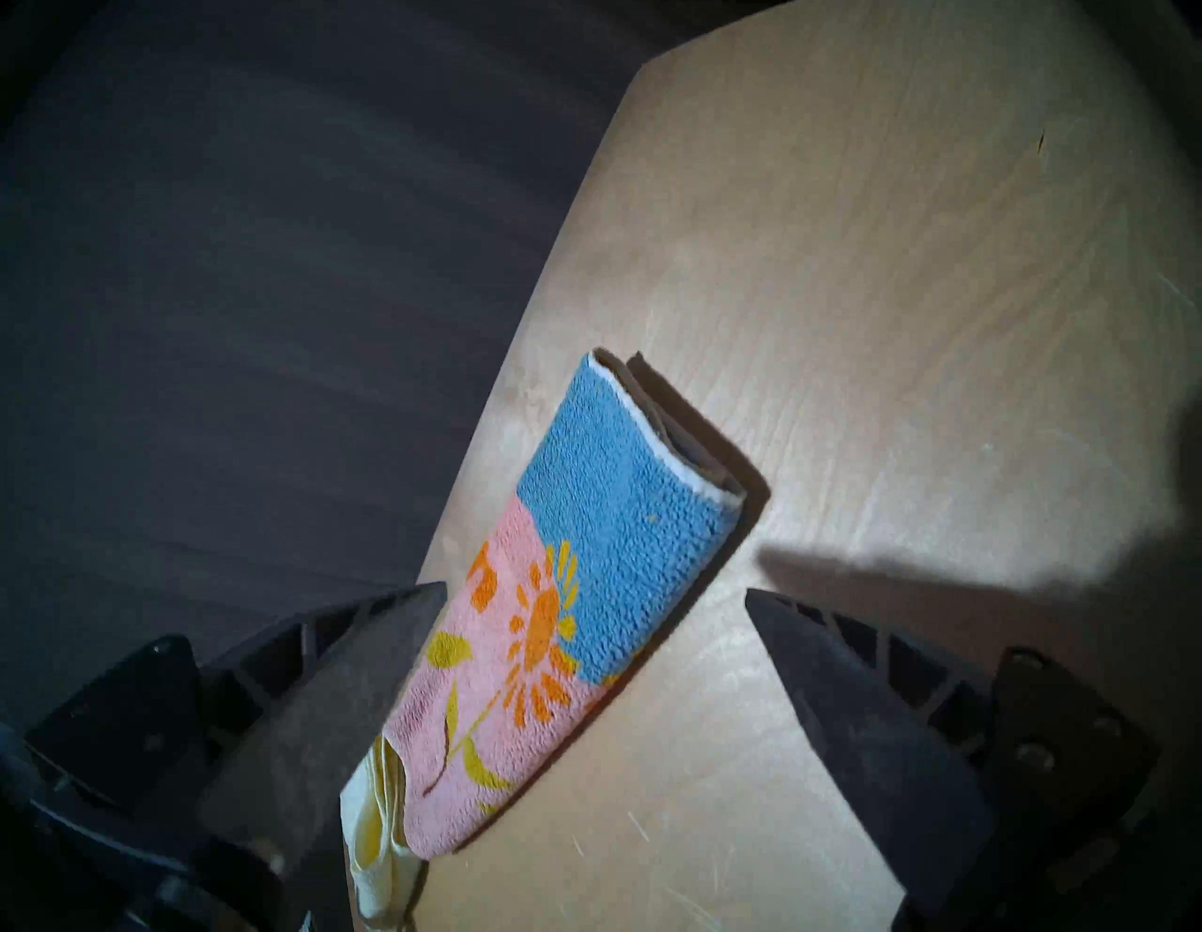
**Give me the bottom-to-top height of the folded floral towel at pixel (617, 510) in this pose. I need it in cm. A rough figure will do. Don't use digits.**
Four centimetres

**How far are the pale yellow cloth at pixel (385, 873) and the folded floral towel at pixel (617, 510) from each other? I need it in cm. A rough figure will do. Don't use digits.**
Forty-one centimetres

